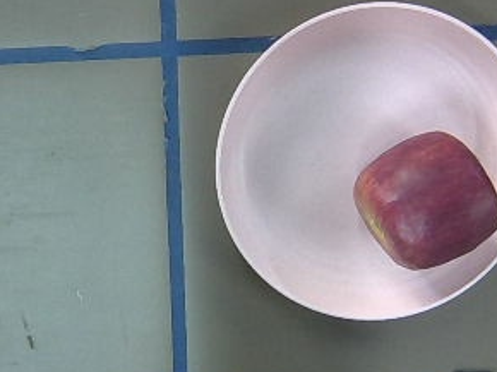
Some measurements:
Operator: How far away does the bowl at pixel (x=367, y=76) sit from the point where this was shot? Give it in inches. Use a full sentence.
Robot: The z-distance from the camera to the bowl at pixel (x=367, y=76) is 19.4 inches.
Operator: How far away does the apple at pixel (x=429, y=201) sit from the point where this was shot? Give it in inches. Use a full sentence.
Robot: The z-distance from the camera to the apple at pixel (x=429, y=201) is 17.2 inches.
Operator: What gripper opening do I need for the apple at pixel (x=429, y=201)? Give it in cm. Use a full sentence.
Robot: Side to side, the width of the apple at pixel (x=429, y=201) is about 6.9 centimeters.
